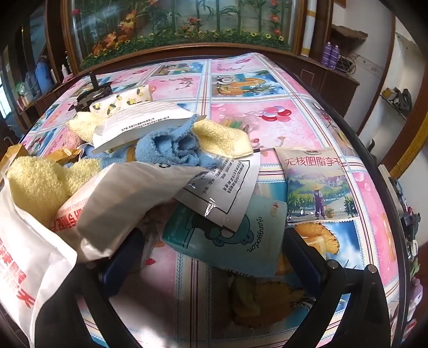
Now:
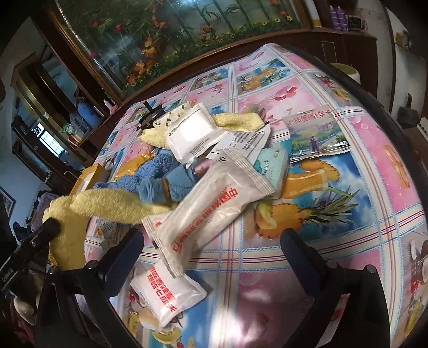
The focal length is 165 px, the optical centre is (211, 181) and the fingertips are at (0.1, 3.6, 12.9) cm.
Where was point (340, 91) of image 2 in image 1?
[341, 134]
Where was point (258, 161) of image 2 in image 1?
[247, 218]
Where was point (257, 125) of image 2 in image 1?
[242, 151]
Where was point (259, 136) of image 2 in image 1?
[244, 169]
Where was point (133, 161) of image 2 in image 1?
[52, 155]
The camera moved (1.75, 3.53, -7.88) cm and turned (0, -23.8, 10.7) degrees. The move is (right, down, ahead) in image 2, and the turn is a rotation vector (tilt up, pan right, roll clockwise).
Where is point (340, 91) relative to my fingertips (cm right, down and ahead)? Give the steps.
In image 1: (341, 134)
Lens distortion: noticeable, but triangulation still works here
With the camera's turn undone = (341, 134) rotated by (0, 23.8, -10.7) degrees = (497, 57)
Parallax in x = 497 − 340 = 157 px
Pixels from centre = 497 − 211 = 286 px
Depth = (focal length × move right − pixels from centre × move ahead) ÷ parallax = (165 × 1.75 − 286 × (-7.88)) ÷ 157 = (288.75 − (-2253.68)) ÷ 157 = 2542.43 ÷ 157 = 16.2 cm
Right of the camera ≈ 19.2 cm
Down from the camera ≈ -13.5 cm
From the fingertips = (right, down, depth) − fingertips = (19.2, -13.5, 16.2) − (0.1, 3.6, 12.9) = (19.1, -17.1, 3.3) cm
Between the fingers? no
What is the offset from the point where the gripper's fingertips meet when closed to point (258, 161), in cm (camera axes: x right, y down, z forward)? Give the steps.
In image 1: (247, 218)
Lens distortion: small
With the camera's turn undone = (247, 218) rotated by (0, 23.8, -10.7) degrees = (339, 210)
Parallax in x = 339 − 258 = 81 px
Pixels from centre = 339 − 211 = 128 px
Depth = (focal length × move right − pixels from centre × move ahead) ÷ parallax = (165 × 1.75 − 128 × (-7.88)) ÷ 81 = (288.75 − (-1008.64)) ÷ 81 = 1297.39 ÷ 81 = 16.0 cm
Right of the camera ≈ 4.7 cm
Down from the camera ≈ -2.0 cm
From the fingertips = (right, down, depth) − fingertips = (4.7, -2.0, 16.0) − (0.1, 3.6, 12.9) = (4.6, -5.6, 3.1) cm
Between the fingers? no
